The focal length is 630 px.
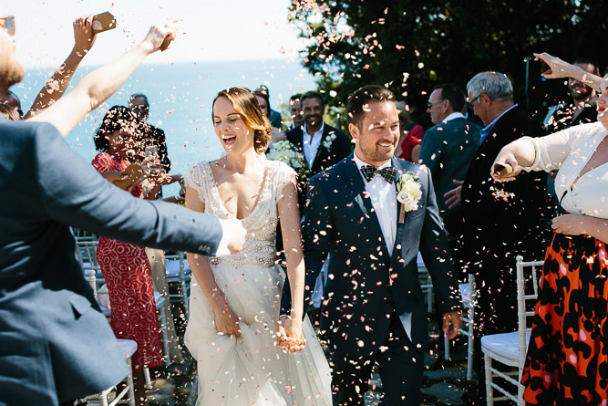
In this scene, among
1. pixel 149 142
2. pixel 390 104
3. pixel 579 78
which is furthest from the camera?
pixel 149 142

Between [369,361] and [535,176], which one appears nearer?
[369,361]

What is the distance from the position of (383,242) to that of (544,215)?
1.86 metres

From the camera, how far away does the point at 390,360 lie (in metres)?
3.37

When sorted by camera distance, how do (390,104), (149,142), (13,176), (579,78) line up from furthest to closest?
(149,142) > (579,78) > (390,104) > (13,176)

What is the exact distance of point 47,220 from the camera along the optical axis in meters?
1.60

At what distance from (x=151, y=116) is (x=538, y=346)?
12.8 feet

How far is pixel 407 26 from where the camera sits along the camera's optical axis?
1118 cm

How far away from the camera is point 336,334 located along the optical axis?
11.2 ft

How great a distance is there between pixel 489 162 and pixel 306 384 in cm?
201

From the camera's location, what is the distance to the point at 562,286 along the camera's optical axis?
3.46m

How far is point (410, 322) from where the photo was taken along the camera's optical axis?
335 cm

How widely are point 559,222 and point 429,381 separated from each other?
84.5 inches

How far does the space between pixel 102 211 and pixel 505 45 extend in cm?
1051

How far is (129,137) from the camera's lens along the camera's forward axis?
493 centimetres

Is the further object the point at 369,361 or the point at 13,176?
the point at 369,361

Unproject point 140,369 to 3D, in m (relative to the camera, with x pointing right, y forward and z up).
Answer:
(-1.21, 4.66, -1.24)

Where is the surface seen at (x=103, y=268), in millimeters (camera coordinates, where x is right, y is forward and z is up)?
(-1462, 4546, -479)

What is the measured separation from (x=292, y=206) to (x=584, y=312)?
161cm

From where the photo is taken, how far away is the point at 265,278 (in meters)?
3.60

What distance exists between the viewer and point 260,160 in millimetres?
3758

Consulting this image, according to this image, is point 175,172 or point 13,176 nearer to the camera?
point 13,176

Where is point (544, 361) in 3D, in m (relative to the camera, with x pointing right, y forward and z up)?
(1.32, 3.57, -0.87)
